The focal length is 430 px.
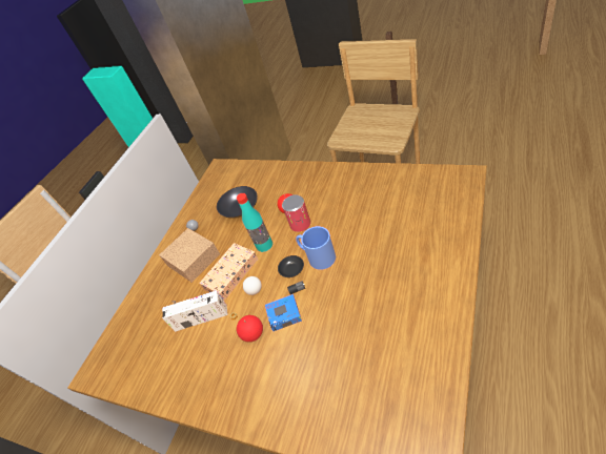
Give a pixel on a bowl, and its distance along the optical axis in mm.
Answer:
(230, 204), 1608 mm

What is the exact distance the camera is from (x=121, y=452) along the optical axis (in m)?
2.001

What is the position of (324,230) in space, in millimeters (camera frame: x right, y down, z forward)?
(64, 11, 1289)

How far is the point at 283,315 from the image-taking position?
1202 mm

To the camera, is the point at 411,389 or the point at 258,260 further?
the point at 258,260

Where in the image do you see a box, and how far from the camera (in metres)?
(195,311), 1.239 metres

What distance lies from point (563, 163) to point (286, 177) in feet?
6.017

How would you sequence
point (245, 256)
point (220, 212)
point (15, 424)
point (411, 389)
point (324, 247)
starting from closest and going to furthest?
point (411, 389)
point (324, 247)
point (245, 256)
point (220, 212)
point (15, 424)

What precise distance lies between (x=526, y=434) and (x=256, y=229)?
134.2 cm

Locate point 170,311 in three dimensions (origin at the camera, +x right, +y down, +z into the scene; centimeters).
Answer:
(-38.4, 24.6, 123.9)

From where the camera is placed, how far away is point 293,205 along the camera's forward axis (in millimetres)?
1372

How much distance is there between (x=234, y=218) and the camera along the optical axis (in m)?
1.524

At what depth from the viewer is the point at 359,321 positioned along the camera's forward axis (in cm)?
116.7

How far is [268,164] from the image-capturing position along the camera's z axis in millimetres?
1725

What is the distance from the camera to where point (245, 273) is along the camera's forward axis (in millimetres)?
1370

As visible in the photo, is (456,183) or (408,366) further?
(456,183)

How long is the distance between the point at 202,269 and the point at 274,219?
11.86 inches

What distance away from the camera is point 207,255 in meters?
1.415

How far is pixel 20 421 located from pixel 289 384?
1955 mm
